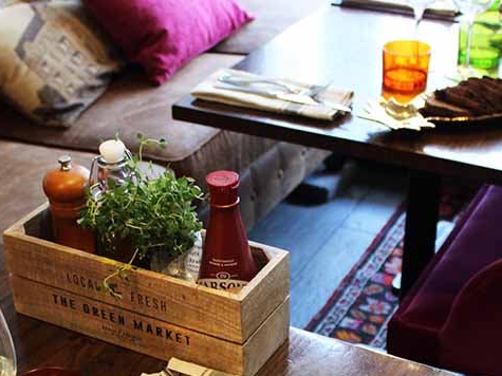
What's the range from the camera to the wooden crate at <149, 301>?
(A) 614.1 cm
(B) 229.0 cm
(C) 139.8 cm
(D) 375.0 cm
C
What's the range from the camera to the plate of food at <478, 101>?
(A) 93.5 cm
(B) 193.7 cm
B
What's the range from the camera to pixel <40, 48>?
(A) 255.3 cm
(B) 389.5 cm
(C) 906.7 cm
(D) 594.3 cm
A
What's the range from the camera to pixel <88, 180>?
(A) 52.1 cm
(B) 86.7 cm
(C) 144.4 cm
C
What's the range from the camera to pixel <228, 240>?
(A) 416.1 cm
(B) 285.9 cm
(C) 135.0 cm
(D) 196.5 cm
C
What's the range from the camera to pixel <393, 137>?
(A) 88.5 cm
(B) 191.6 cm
B
